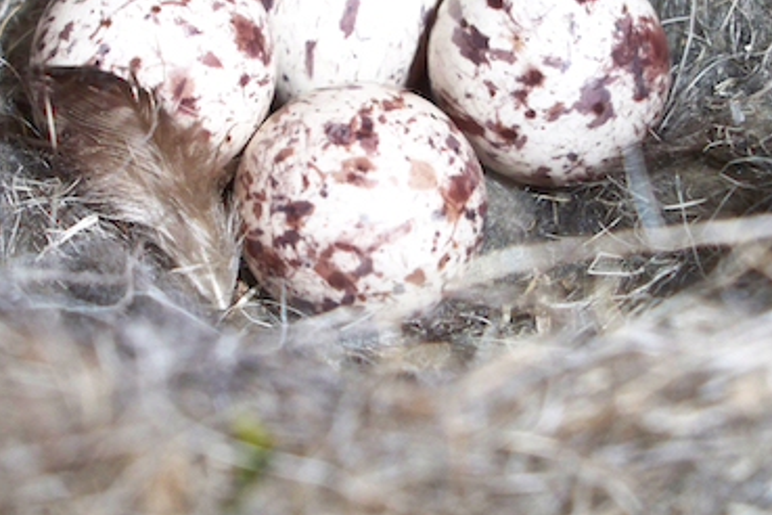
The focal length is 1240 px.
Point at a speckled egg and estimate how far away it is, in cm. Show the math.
Location: (358, 199)
Endpoints: (239, 212), (482, 187)
Span in pixels = sqrt((482 - 239)^2 + (212 - 187)^2) = 244 px
Physical span ≈ 1.7 cm
Distance = focal length * physical span / span in pixels = 1240 * 1.7 / 244 = 8.6 cm
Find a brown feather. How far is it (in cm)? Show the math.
Location: (145, 170)
Endpoints: (51, 68), (235, 275)
Span in pixels = sqrt((235 - 51)^2 + (275 - 68)^2) = 277 px
Physical span ≈ 2.0 cm
Distance = focal length * physical span / span in pixels = 1240 * 2.0 / 277 = 9.0 cm
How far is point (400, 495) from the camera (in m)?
0.059
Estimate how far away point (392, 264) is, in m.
0.084
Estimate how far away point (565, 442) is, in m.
0.060
